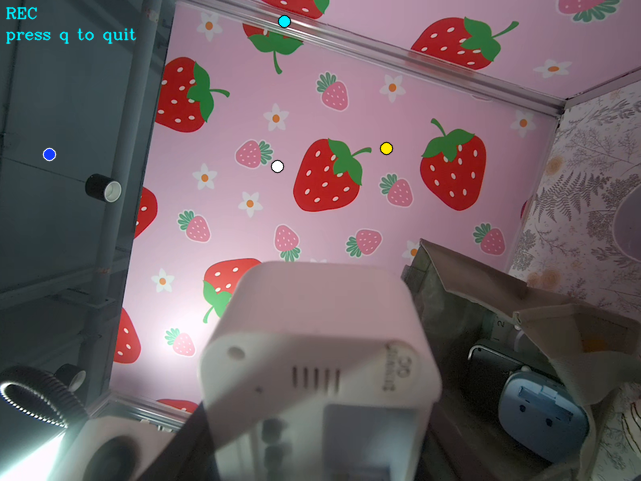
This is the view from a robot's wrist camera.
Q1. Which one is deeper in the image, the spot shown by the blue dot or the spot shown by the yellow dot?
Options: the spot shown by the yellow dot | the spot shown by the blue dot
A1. the spot shown by the blue dot

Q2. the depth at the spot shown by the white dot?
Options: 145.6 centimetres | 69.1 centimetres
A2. 69.1 centimetres

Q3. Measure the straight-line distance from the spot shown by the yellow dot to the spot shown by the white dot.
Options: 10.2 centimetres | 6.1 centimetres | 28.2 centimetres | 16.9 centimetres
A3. 28.2 centimetres

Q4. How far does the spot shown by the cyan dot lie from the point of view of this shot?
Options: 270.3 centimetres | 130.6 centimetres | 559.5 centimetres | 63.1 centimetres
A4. 63.1 centimetres

